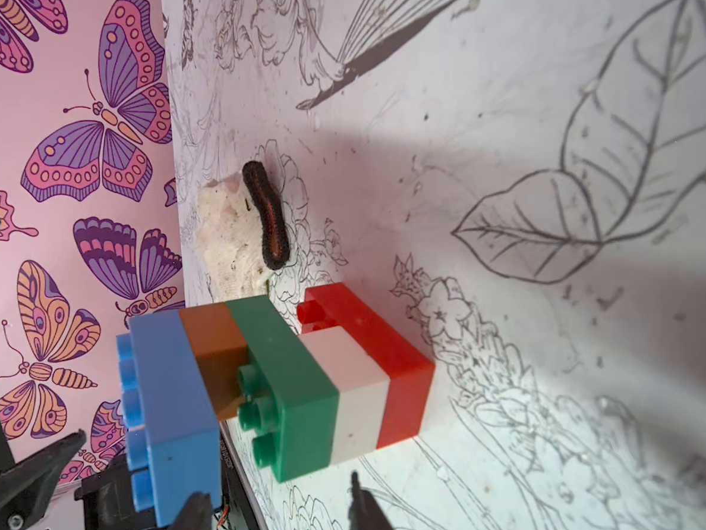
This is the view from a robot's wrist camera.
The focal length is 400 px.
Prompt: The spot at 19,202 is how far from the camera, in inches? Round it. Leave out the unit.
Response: 19

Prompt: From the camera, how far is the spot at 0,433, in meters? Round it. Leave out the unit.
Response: 0.17

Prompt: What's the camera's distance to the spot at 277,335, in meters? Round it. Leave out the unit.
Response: 0.14

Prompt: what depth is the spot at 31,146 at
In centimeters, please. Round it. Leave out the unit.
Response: 48

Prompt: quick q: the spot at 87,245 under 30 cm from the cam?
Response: nope

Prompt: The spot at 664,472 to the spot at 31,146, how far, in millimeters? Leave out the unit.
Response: 664

